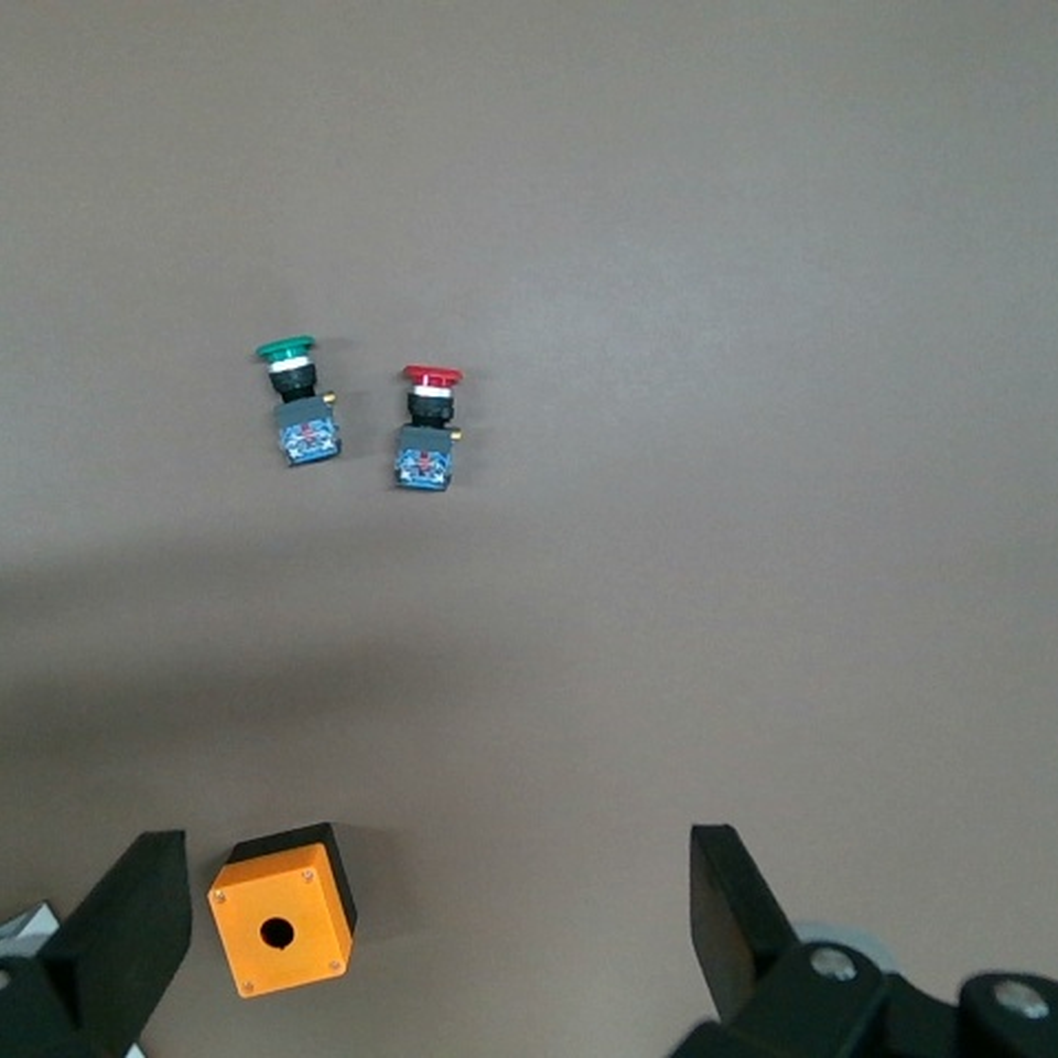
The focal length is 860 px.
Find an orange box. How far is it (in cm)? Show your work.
Position in the image: (278, 898)
Opposite edges: (265, 839), (302, 984)
Apparent size = sqrt((302 - 265)**2 + (984 - 839)**2) = 150 px
True size ~ 9.7 cm
Distance = focal length * true size / apparent size = 860 * 9.7 / 150 = 55.6 cm
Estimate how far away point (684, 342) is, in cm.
56.6
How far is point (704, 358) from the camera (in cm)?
56.7
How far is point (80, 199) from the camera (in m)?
0.543
